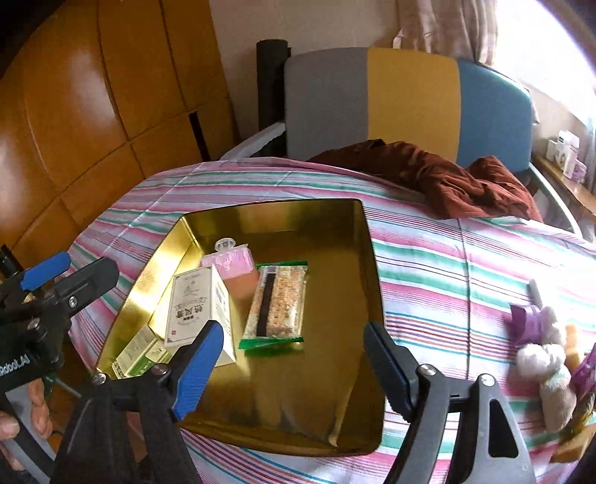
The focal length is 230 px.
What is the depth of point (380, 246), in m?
0.291
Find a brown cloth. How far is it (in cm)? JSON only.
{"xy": [458, 179], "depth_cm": 30.1}
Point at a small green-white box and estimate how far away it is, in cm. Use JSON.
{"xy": [140, 354], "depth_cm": 18.6}
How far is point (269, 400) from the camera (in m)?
0.180
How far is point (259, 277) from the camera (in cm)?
25.9
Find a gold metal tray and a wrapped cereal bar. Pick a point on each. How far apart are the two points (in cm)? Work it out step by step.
Gold metal tray: at (335, 421), depth ≈ 15.9 cm
Wrapped cereal bar: at (278, 305), depth ≈ 22.4 cm
Gap across the image ≈ 10.6 cm
Depth gap = 22.4 − 15.9 = 6.5 cm
Total distance = √(gap across the image² + depth gap²) = √(10.6² + 6.5²) = 12.4 cm
